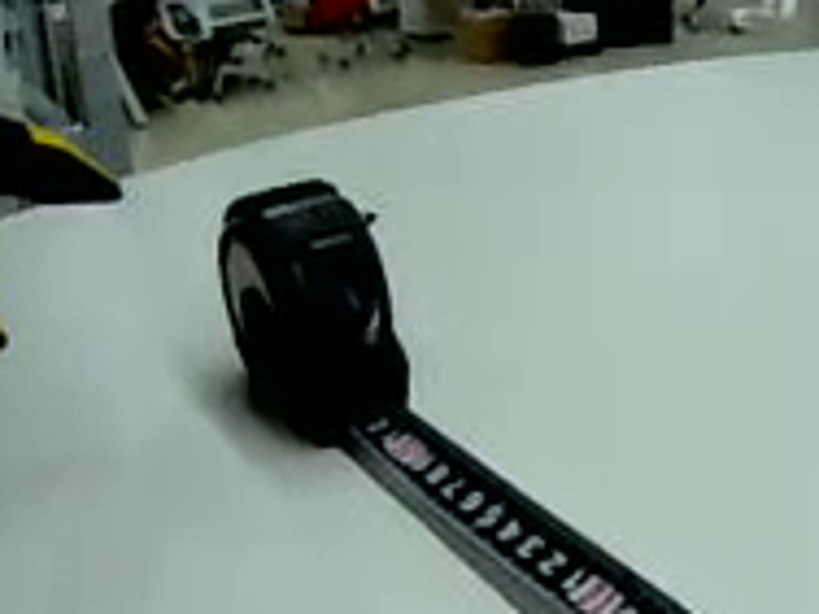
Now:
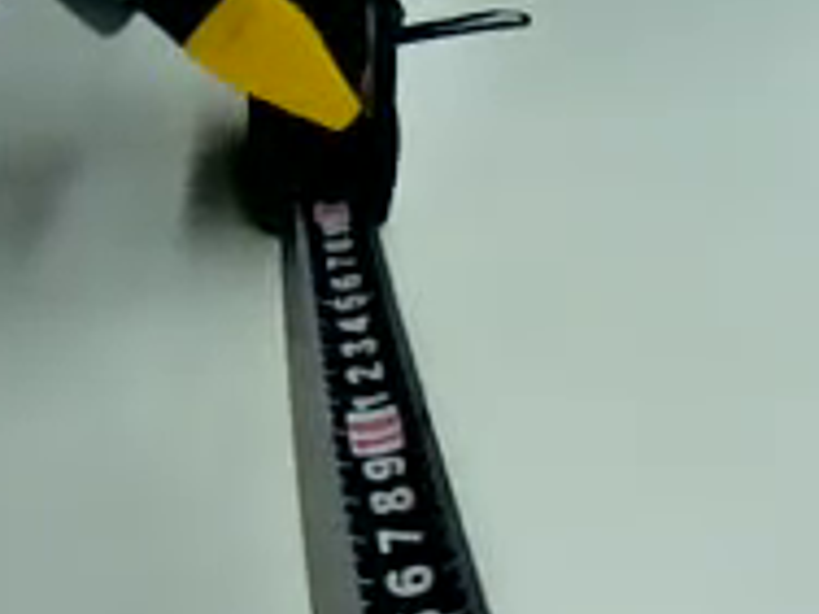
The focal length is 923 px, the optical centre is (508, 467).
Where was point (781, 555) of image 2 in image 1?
[816, 536]
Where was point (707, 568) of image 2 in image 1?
[781, 560]
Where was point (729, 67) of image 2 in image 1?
[549, 209]
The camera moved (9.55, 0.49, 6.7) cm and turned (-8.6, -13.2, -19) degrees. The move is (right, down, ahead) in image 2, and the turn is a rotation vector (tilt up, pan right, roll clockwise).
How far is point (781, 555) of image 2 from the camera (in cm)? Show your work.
Match in image 1: (816, 536)
Lens distortion: too large to triangulate
Depth ~ 18.8 cm
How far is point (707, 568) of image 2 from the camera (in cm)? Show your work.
Match in image 1: (781, 560)
Lens distortion: too large to triangulate
Depth ~ 18.4 cm
